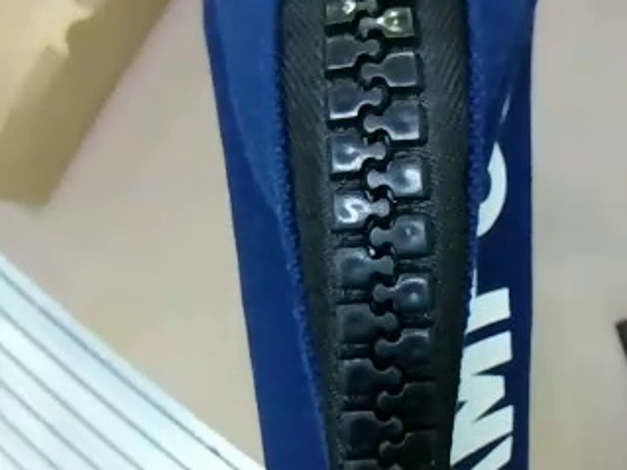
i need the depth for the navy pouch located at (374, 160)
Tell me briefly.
9.1 cm.
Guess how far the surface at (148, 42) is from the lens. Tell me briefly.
I'd say 46.7 cm.
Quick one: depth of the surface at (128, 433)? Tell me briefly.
The camera is 61.1 cm from the surface at (128, 433).
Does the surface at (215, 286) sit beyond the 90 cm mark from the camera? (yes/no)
no
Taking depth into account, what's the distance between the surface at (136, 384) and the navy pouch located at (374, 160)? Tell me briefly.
About 56.2 cm, straight-line.
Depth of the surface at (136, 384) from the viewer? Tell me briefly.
Somewhere near 61.0 cm.
